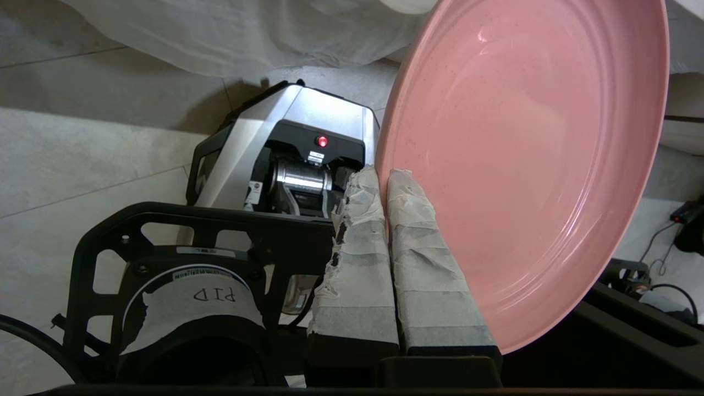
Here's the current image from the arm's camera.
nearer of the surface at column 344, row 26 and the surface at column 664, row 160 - The surface at column 344, row 26.
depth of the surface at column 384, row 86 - 123cm.
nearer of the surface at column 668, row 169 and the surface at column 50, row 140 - The surface at column 50, row 140.
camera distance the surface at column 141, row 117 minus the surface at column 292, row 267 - 67cm.
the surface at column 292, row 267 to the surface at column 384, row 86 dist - 105cm.
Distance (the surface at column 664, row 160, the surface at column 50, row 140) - 291cm.
